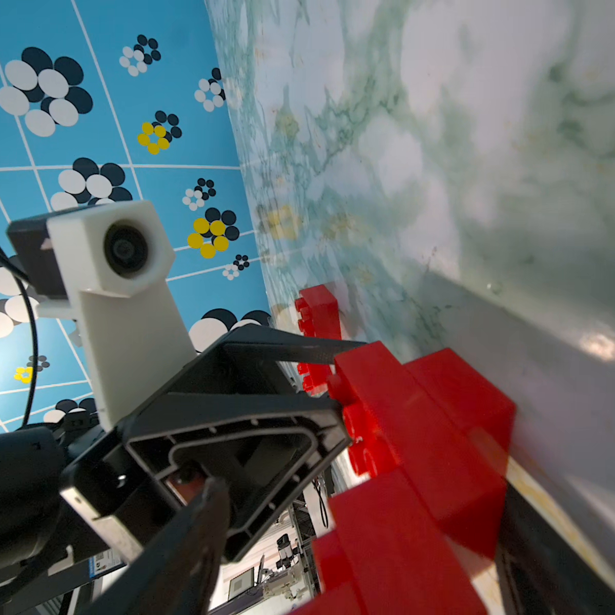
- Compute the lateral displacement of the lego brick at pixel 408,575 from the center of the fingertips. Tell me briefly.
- Best guess: 1 cm to the right.
